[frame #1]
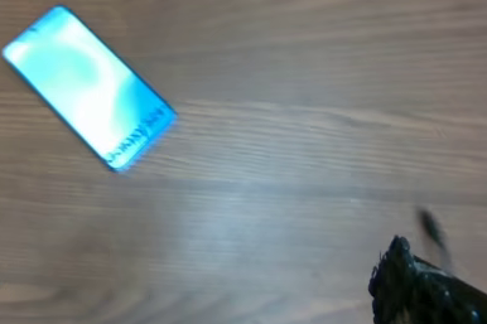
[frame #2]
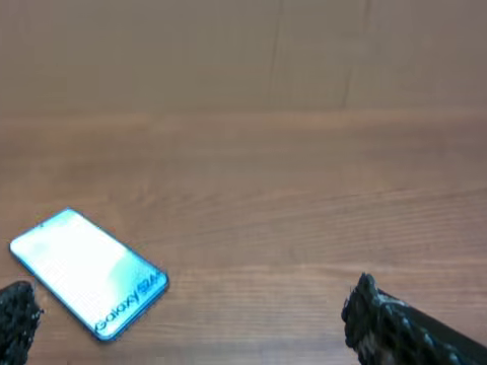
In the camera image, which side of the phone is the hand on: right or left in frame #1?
right

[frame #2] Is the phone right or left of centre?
left

